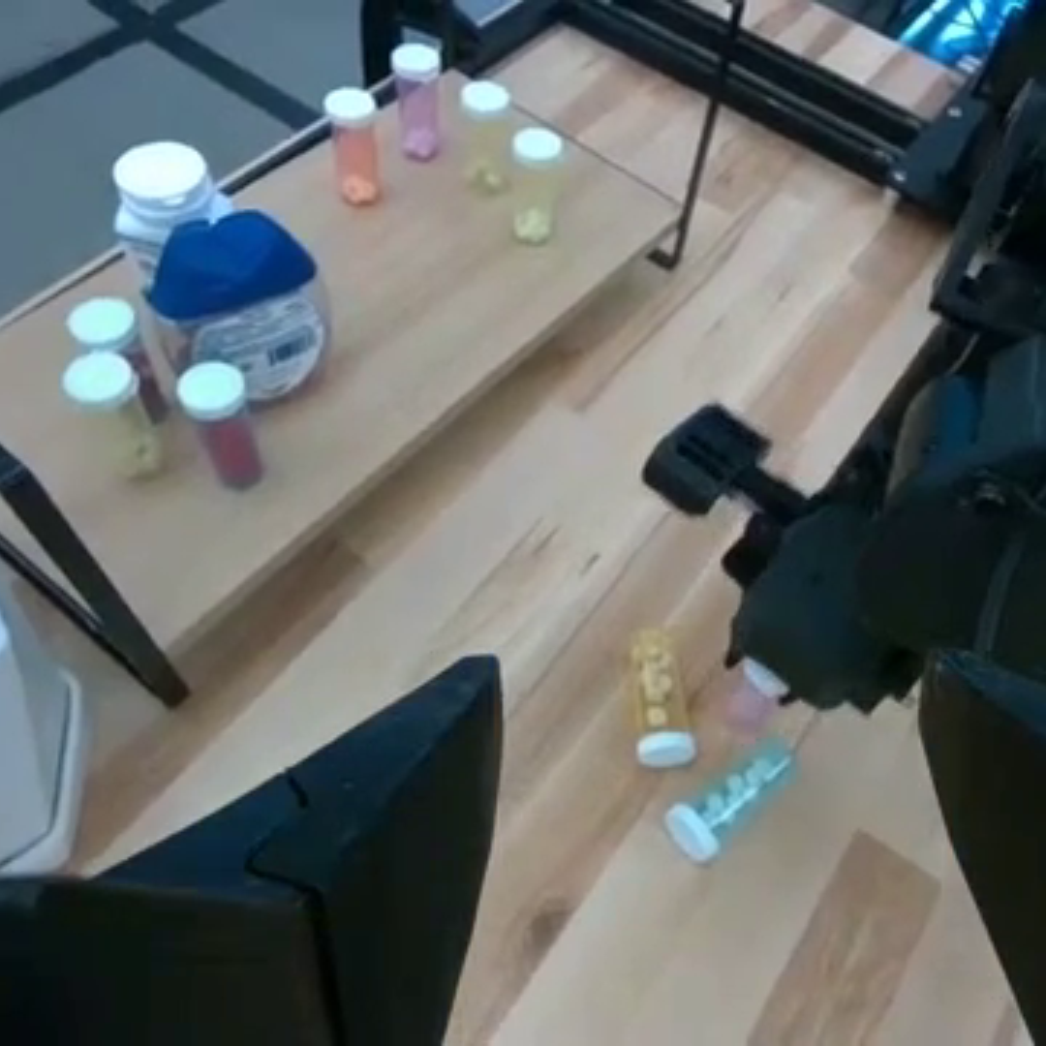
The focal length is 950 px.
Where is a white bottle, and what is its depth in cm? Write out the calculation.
Location: (161, 178)
Edge pixels: (116, 234), (202, 161)
Span in pixels = sqrt((202 - 116)^2 + (234 - 161)^2) = 113 px
True span ≈ 5.4 cm
Depth = focal length * true span / span in pixels = 950 * 5.4 / 113 = 45.4 cm
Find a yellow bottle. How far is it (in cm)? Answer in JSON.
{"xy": [663, 745], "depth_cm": 42.8}
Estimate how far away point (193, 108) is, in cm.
190.2
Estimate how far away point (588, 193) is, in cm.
58.6
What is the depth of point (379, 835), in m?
0.068
